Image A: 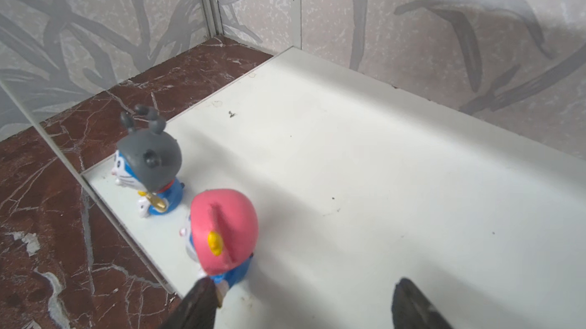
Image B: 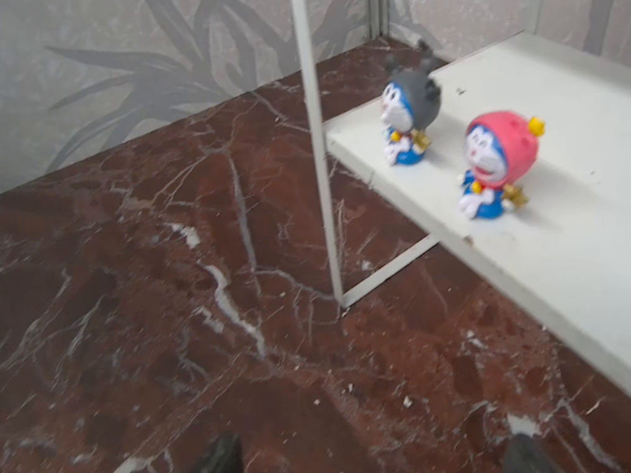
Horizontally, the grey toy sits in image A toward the left.
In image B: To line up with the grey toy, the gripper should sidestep right.
